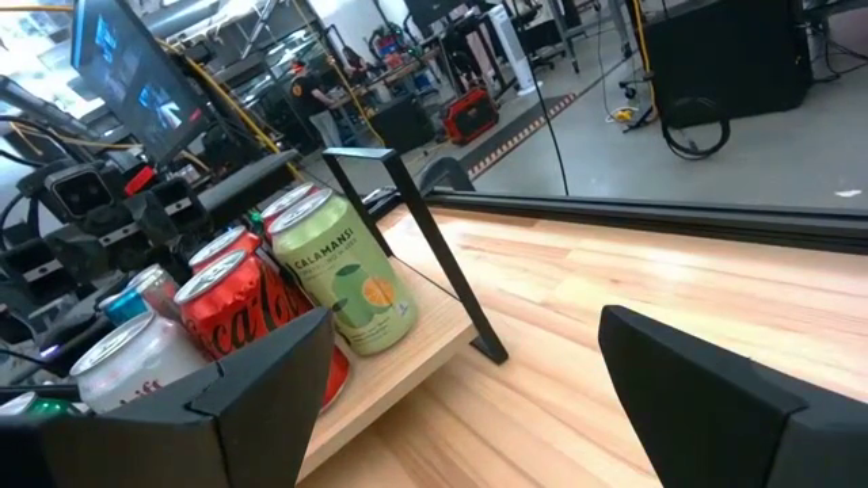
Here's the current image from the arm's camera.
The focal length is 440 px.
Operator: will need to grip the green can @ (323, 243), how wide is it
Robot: 59mm
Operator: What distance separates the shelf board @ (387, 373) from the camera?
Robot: 314mm
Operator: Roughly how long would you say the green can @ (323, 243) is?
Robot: 125mm
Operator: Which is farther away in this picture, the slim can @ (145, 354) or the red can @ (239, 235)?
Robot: The red can
